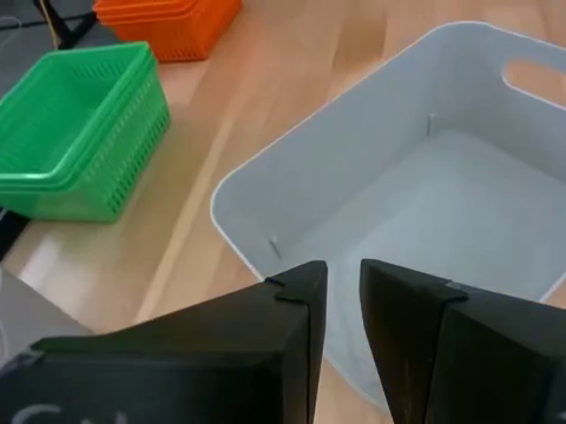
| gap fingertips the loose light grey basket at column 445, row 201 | 0.18 m |
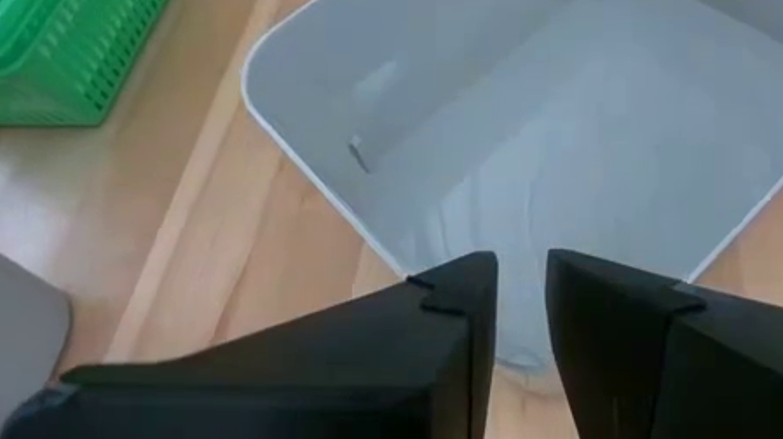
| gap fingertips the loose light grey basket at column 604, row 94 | 0.16 m |
